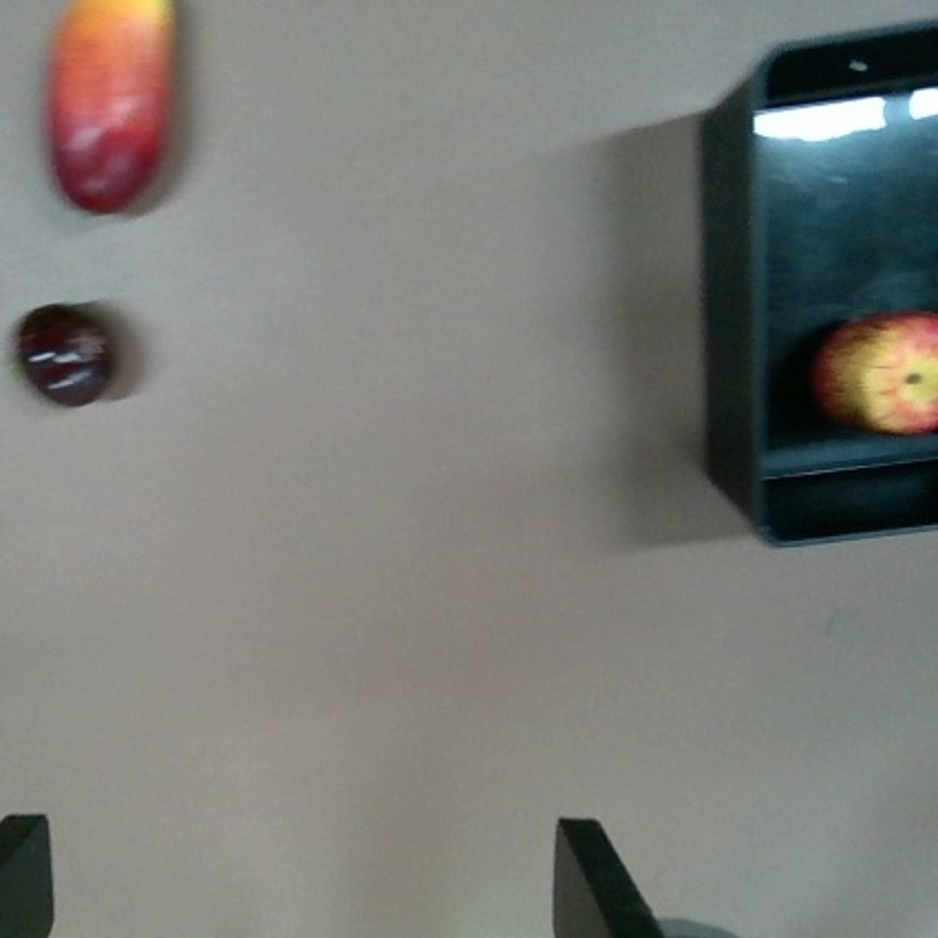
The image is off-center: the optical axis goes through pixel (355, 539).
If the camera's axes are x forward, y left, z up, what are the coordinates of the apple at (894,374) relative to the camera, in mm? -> (456, -290, 89)
